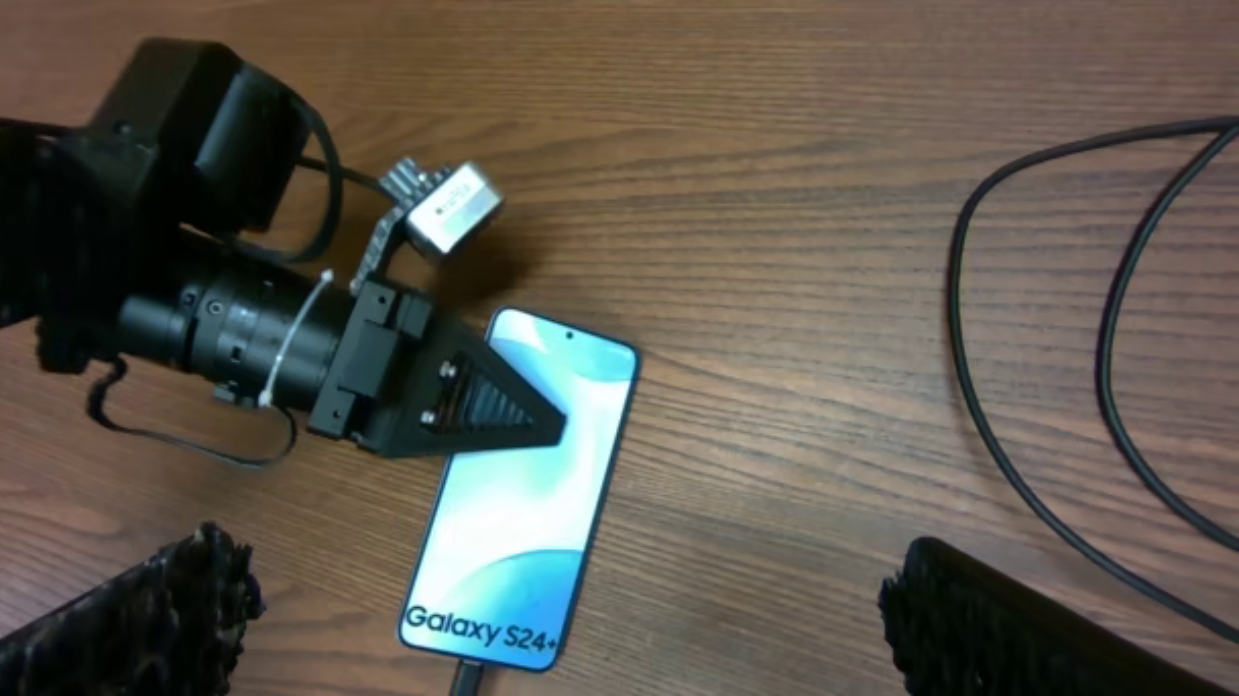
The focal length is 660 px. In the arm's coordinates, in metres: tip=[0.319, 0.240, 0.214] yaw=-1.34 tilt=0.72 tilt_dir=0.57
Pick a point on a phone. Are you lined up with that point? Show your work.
Phone: pixel (521, 495)
Going straight down, the gripper lands at: (720, 517)
Error right in the picture ≈ -0.090 m
Error up in the picture ≈ 0.009 m
Picture right, in the arm's axes = (cos(yaw), sin(yaw)) = (cos(-1.34), sin(-1.34)) = (0.229, -0.973)
Picture up, in the arm's axes = (-sin(yaw), cos(yaw)) = (0.973, 0.229)
Move = error right × picture right + error up × picture up = -0.090 × (0.229, -0.973) + 0.009 × (0.973, 0.229) = (-0.012, 0.090) m
New position = tip + move = (0.319, 0.240) + (-0.012, 0.090) = (0.307, 0.330) m
Length of the move = √((-0.012)² + 0.090²) = 0.091 m
Lined up (within 0.02 m)? 0.091 ≥ 0.02, so no
